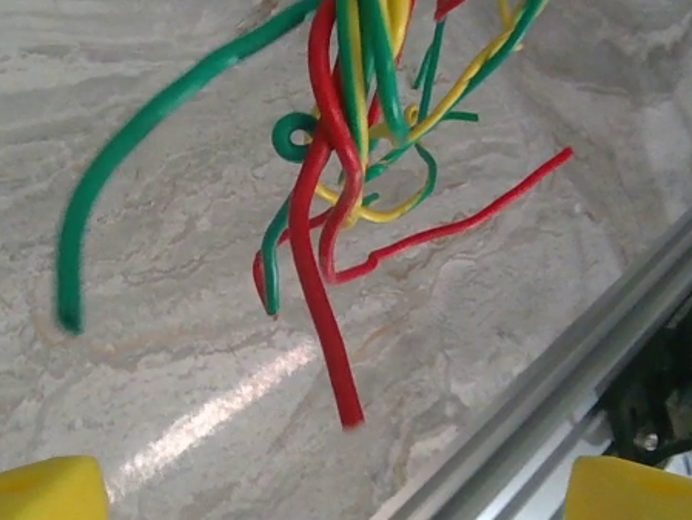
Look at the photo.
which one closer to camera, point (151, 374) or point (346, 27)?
point (346, 27)

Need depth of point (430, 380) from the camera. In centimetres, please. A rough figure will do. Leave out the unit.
27

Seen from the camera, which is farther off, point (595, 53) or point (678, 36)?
point (678, 36)

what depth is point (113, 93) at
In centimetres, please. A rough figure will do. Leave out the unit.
18

